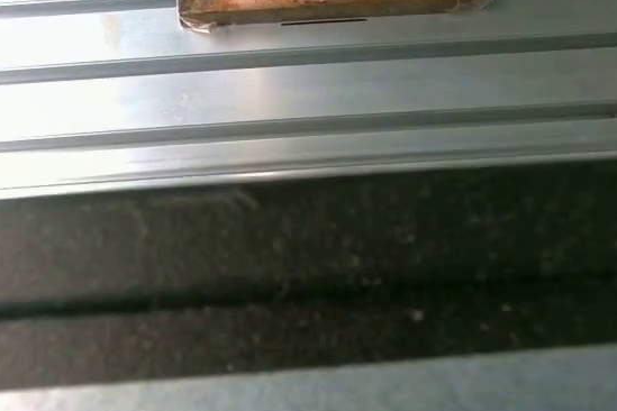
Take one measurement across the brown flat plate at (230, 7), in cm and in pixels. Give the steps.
Actual size ≈ 15.3 cm
Opposite edges: (179, 3), (484, 3)
Apparent size = 484 - 179 = 305 px
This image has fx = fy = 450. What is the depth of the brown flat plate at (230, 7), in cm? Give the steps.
Distance = focal length × actual size / apparent size = 450 × 15.3 / 305 = 22.6 cm
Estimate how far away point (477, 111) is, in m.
0.21
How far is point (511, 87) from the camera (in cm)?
21.5
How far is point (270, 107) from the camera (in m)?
0.21
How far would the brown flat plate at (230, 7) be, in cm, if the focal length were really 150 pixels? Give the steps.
Distance = focal length × actual size / apparent size = 150 × 15.3 / 305 = 7.5 cm
